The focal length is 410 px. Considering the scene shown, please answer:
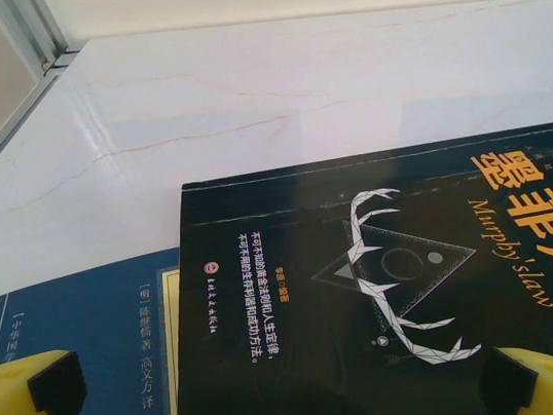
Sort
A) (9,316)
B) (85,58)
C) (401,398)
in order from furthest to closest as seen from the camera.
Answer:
(85,58) → (9,316) → (401,398)

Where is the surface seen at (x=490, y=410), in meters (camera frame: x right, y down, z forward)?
(0.049, 0.046, 0.090)

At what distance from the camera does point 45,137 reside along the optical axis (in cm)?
30.0

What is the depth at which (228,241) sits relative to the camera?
181 mm

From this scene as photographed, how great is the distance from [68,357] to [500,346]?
0.134m

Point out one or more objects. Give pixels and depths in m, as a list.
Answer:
- black book [377,303]: 0.153 m

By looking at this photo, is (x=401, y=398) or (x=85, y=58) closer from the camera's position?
(x=401, y=398)

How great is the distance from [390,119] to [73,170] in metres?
0.210

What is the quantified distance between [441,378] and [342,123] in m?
0.173

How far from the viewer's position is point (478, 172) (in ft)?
0.654

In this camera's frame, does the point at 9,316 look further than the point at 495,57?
No

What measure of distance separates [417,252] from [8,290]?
20.3 centimetres

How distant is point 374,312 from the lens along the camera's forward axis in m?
0.151

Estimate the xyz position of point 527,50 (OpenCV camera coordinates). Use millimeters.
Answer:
(182, -113, 294)

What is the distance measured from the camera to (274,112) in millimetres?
282

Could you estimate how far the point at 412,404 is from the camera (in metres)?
0.126

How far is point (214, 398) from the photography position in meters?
0.133

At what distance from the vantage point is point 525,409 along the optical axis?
0.078 meters
